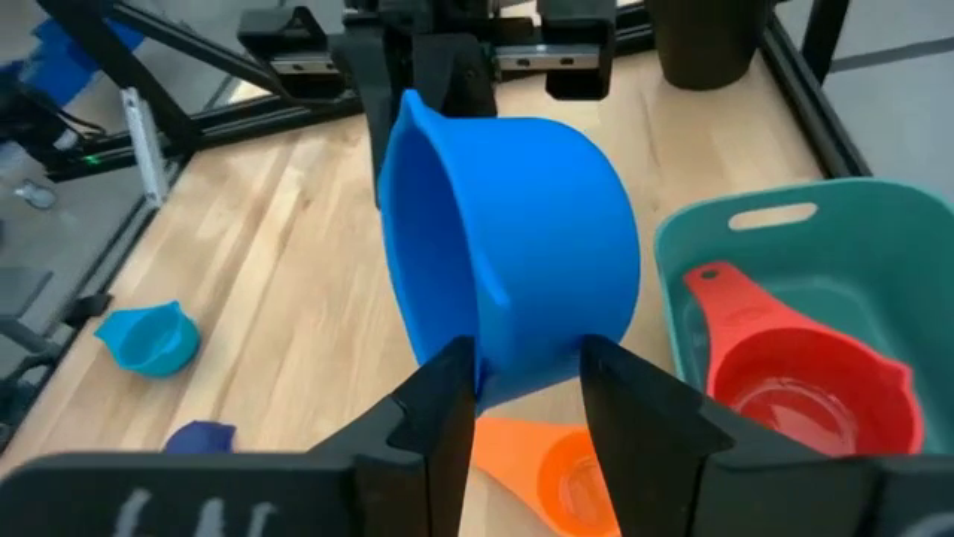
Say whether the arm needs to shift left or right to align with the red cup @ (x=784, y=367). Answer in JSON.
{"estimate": "right"}
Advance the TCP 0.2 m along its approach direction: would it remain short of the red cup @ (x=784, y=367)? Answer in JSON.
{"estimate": false}
